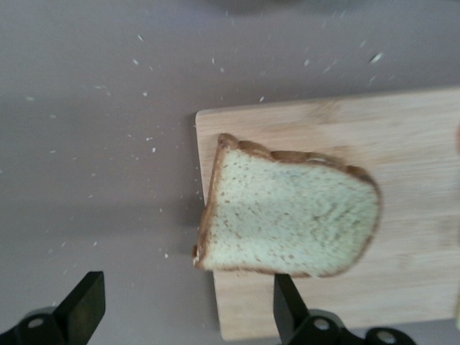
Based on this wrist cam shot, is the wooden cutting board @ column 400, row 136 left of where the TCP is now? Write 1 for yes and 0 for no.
0
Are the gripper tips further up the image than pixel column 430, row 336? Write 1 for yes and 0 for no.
1.
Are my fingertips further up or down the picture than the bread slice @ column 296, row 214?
Down.
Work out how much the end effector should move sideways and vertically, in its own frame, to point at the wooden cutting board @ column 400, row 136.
159 mm right and 76 mm up.
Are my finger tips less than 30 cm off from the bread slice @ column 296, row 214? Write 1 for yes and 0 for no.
1
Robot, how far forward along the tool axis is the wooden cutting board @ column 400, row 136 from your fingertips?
85 mm.
